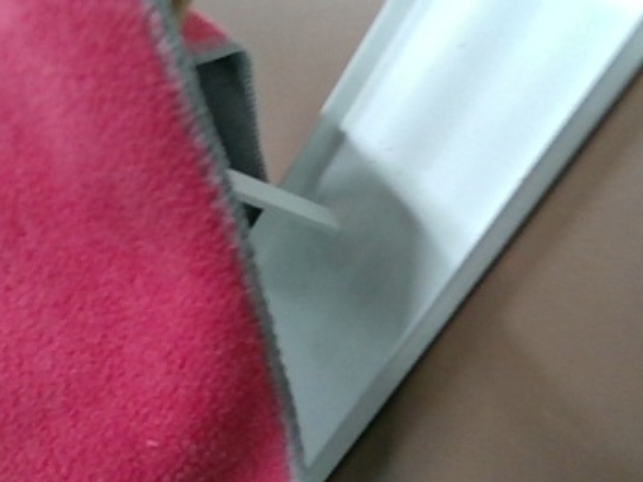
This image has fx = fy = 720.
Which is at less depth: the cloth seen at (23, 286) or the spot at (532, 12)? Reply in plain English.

Between the cloth seen at (23, 286) and the spot at (532, 12), the one that comes first in depth is the cloth seen at (23, 286).

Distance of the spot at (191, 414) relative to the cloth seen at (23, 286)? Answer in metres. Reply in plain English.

The vector from the cloth seen at (23, 286) to the spot at (191, 414) has a length of 0.048 m.

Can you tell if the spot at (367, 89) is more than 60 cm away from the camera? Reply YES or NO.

NO

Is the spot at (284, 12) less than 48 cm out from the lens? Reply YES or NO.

YES

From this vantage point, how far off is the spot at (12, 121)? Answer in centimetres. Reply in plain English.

From where the picture was taken, the spot at (12, 121) is about 15.5 cm away.

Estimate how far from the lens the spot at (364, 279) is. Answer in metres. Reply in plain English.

The z-distance from the camera to the spot at (364, 279) is 0.230 m.

